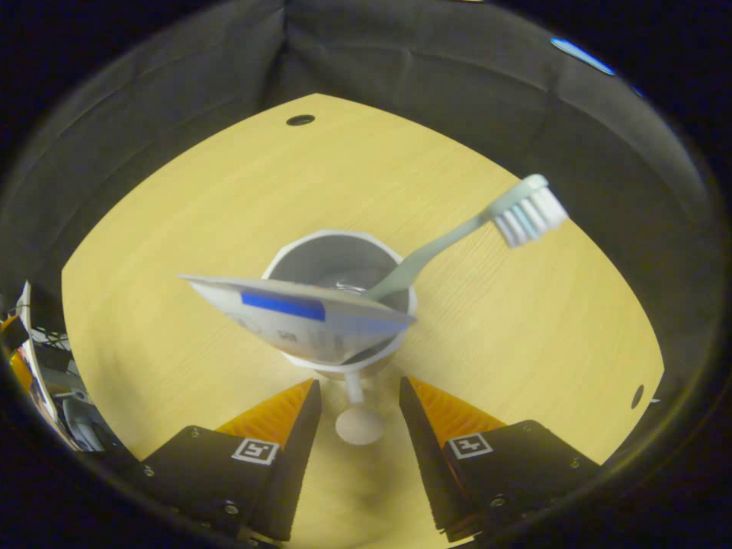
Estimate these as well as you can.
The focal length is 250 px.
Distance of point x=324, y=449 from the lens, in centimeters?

About 18.4cm.

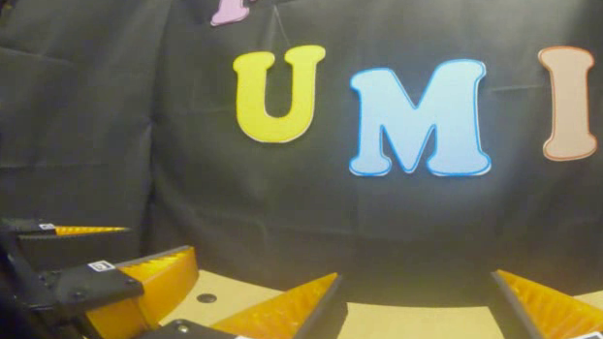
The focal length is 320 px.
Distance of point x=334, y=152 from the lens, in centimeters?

About 78.4cm.

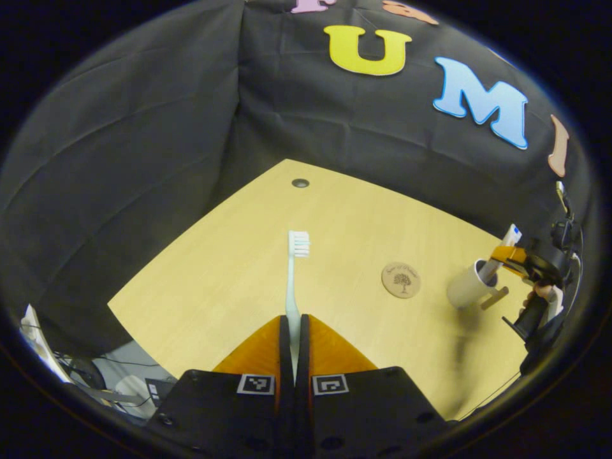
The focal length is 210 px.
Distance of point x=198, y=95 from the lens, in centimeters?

About 61.8cm.

